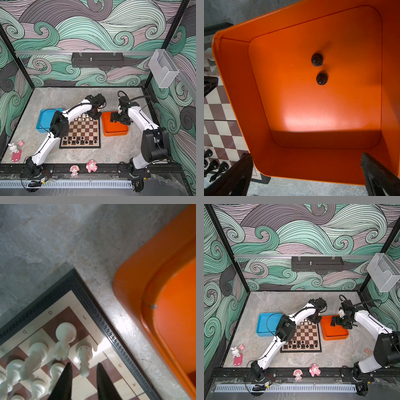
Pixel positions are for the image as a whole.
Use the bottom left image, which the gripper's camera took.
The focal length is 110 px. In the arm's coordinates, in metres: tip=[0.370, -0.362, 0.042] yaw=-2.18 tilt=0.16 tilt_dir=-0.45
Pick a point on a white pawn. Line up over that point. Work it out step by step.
White pawn: pixel (83, 353)
Spot straight below the gripper: (82, 368)
Gap right in the image ~ 0.000 m
Gap up in the image ~ 0.007 m
Image right, in the arm's axes = (cos(yaw), sin(yaw)) = (cos(-2.18), sin(-2.18)) = (-0.572, -0.820)
Image up, in the arm's axes = (-sin(yaw), cos(yaw)) = (0.820, -0.572)
Move = gap right * image right + gap up * image up = 0.000 * (-0.572, -0.820) + 0.007 * (0.820, -0.572) = (0.006, -0.004) m
Target = tip + move = (0.370, -0.362) + (0.006, -0.004) = (0.376, -0.366) m
Length of the move = sqrt(0.006**2 + (-0.004)**2) = 0.007 m
Lined up already (within 0.02 m)? 0.007 < 0.02, so yes
